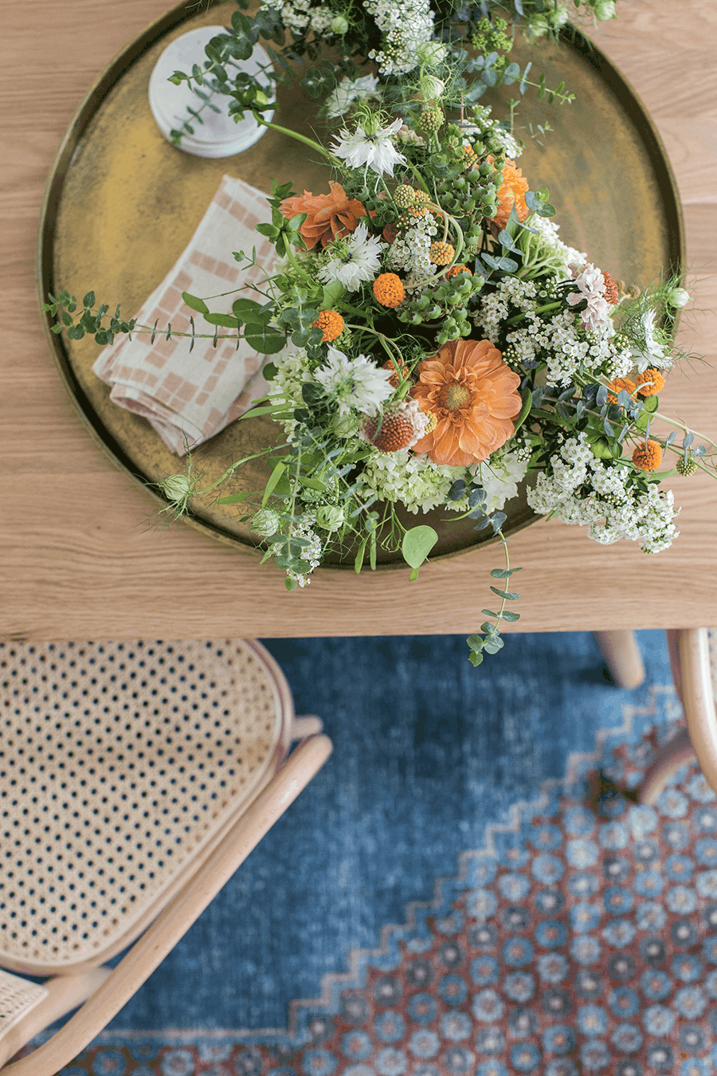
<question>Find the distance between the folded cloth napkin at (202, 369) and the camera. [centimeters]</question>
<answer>About 69.8 centimeters</answer>
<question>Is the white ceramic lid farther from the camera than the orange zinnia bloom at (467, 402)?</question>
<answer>Yes</answer>
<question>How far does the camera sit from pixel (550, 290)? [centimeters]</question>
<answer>About 56.0 centimeters</answer>
